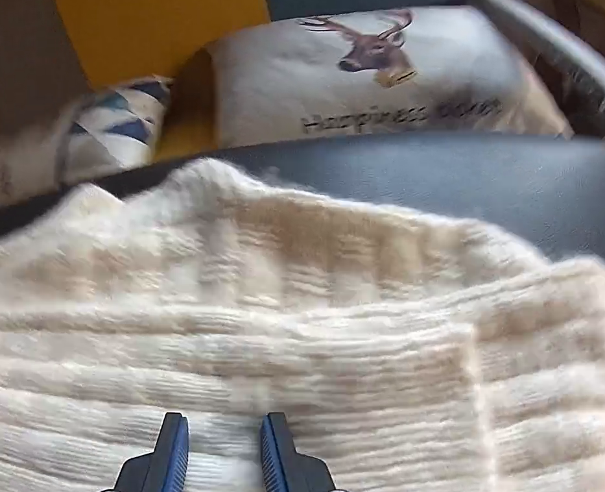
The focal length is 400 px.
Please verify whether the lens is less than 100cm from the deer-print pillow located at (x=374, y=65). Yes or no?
Yes.
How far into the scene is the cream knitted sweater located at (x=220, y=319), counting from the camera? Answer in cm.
14.3cm.
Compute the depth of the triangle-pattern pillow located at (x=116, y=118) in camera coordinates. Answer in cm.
54.1cm.
